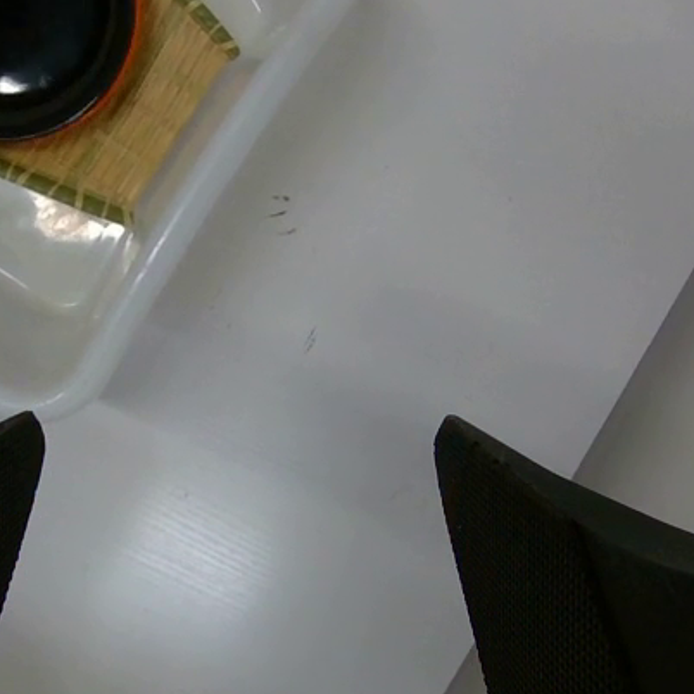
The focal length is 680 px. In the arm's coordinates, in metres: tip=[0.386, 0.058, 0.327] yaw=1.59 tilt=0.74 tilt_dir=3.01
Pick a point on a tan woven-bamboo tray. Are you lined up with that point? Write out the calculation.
Tan woven-bamboo tray: at (97, 164)
Going straight down, the gripper lands at: (193, 302)
Gap right in the image ≈ -0.056 m
Gap up in the image ≈ 0.085 m
Image right, in the arm's axes = (cos(yaw), sin(yaw)) = (cos(1.59), sin(1.59)) = (-0.019, 1.000)
Image up, in the arm's axes = (-sin(yaw), cos(yaw)) = (-1.000, -0.019)
Move = gap right * image right + gap up * image up = -0.056 * (-0.019, 1.000) + 0.085 * (-1.000, -0.019) = (-0.084, -0.058) m
New position = tip + move = (0.386, 0.058) + (-0.084, -0.058) = (0.302, 0.000) m
Distance to move = sqrt((-0.084)^2 + (-0.058)^2) = 0.102 m
Lined up (within 0.02 m)? 0.102 >= 0.02, so no
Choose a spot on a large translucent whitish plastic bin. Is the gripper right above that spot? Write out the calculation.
Large translucent whitish plastic bin: at (4, 294)
Going straight down, the gripper lands at: (193, 302)
Gap right in the image ≈ -0.120 m
Gap up in the image ≈ 0.006 m
Image right, in the arm's axes = (cos(yaw), sin(yaw)) = (cos(1.59), sin(1.59)) = (-0.019, 1.000)
Image up, in the arm's axes = (-sin(yaw), cos(yaw)) = (-1.000, -0.019)
Move = gap right * image right + gap up * image up = -0.120 * (-0.019, 1.000) + 0.006 * (-1.000, -0.019) = (-0.004, -0.120) m
New position = tip + move = (0.386, 0.058) + (-0.004, -0.120) = (0.382, -0.062) m
Distance to move = sqrt((-0.004)^2 + (-0.120)^2) = 0.120 m
Lined up (within 0.02 m)? 0.120 >= 0.02, so no
